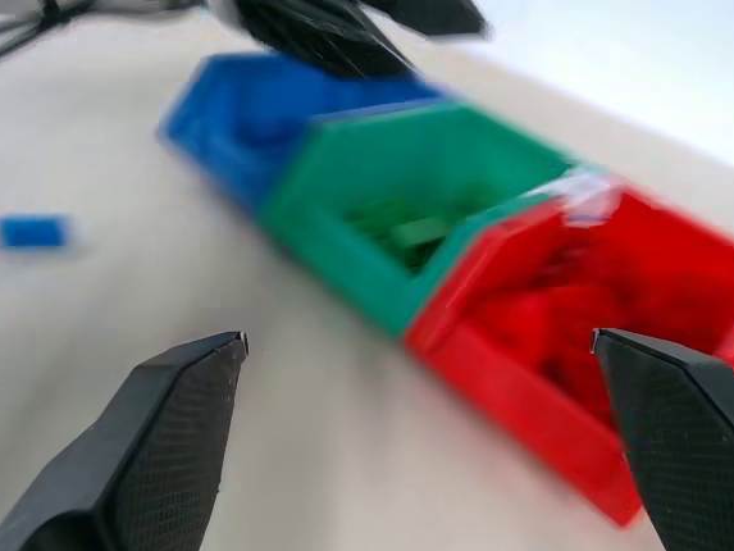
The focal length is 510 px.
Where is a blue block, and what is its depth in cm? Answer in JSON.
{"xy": [35, 231], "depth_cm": 26.9}
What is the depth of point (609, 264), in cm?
29.7
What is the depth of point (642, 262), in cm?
30.7
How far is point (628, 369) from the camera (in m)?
0.09
